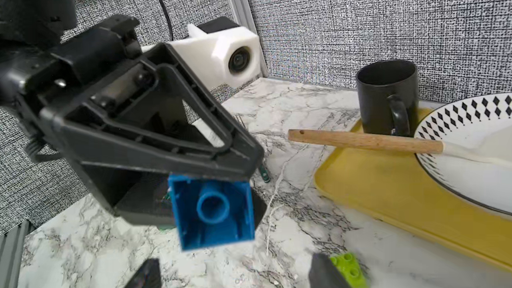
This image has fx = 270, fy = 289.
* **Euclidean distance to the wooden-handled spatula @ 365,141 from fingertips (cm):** 28.1
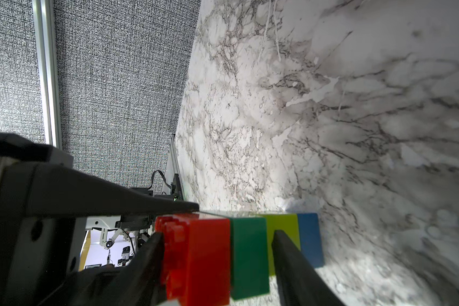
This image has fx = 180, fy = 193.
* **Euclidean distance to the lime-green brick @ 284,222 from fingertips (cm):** 4.6
